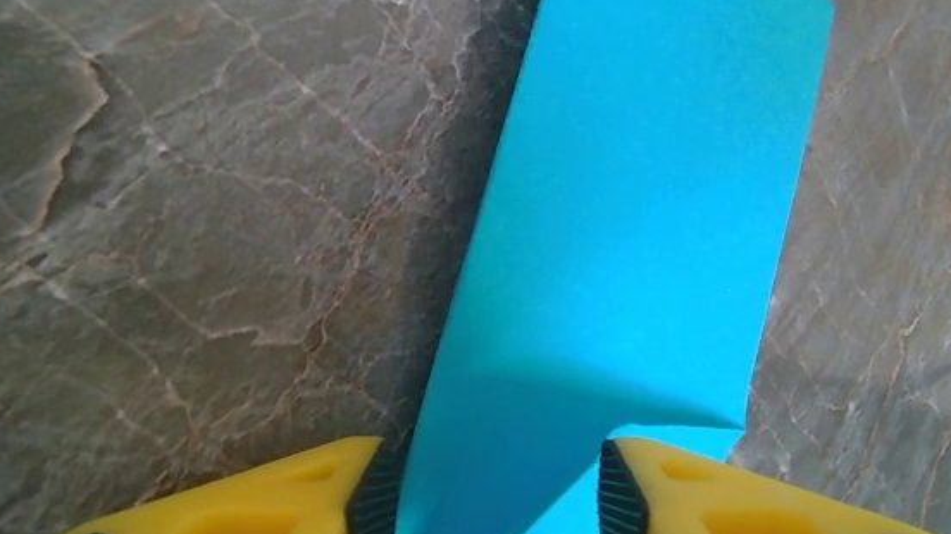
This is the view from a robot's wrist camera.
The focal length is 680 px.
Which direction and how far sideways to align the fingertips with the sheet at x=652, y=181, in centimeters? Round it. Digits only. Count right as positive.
3
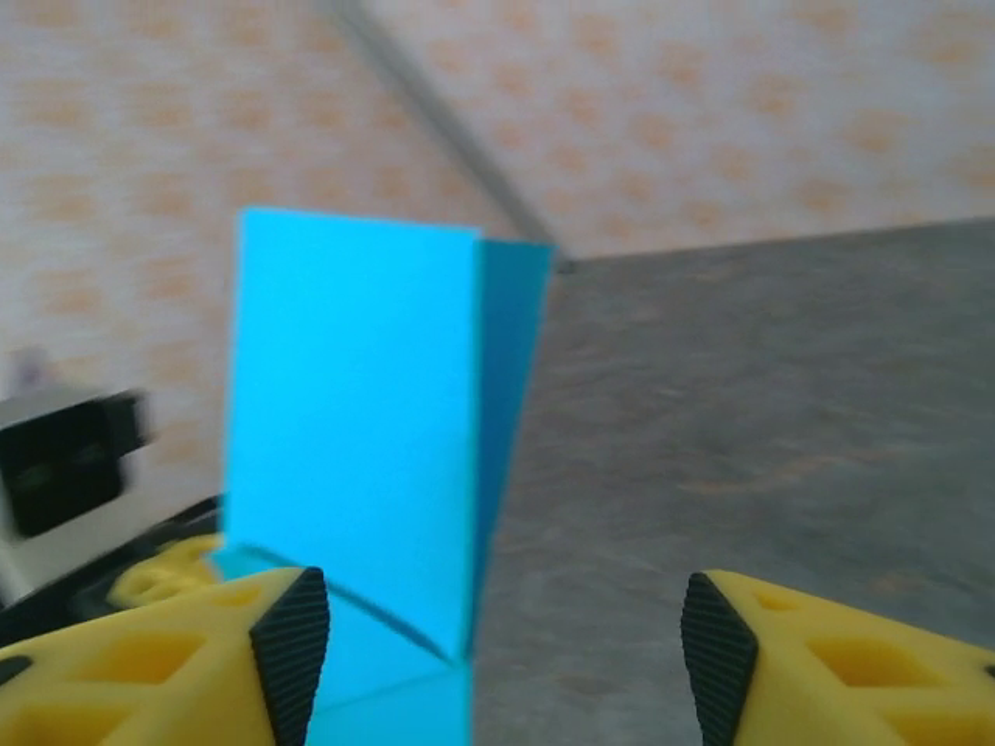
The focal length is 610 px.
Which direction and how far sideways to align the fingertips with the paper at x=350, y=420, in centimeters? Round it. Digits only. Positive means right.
-4
